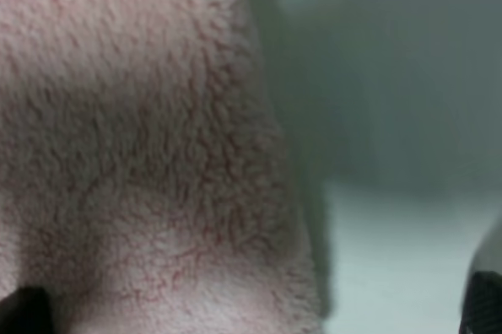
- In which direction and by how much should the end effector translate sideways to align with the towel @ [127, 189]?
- Left: 2.5 cm
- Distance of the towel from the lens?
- 10.0 cm
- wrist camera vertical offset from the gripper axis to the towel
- Up: 3.8 cm
